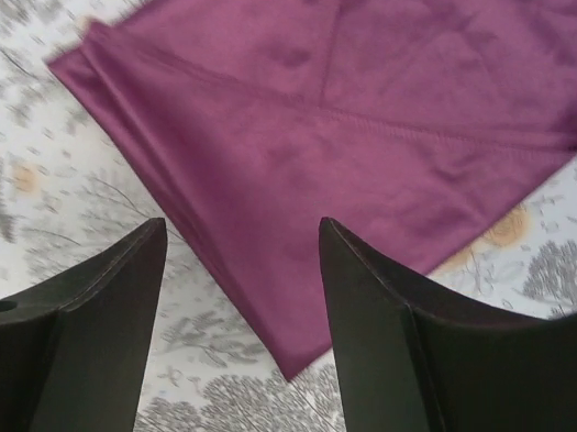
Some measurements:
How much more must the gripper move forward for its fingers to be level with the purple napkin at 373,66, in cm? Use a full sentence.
The forward distance from the fingertips along the tool axis to the purple napkin at 373,66 is 13.7cm.
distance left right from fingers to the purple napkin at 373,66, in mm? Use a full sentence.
Seen from the wrist camera, the purple napkin at 373,66 is offset from the fingertips by 78mm to the right.
